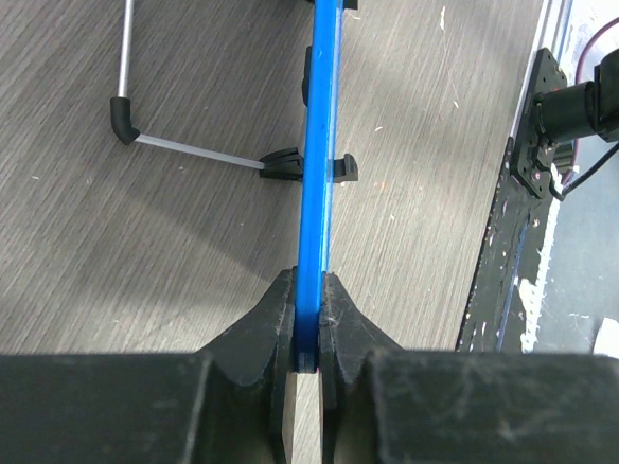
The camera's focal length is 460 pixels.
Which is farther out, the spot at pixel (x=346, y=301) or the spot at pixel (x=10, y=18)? spot at pixel (x=10, y=18)
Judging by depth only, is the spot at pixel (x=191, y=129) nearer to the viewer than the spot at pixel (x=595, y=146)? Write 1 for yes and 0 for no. 1
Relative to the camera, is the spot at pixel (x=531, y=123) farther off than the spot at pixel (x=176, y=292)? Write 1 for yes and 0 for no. 1
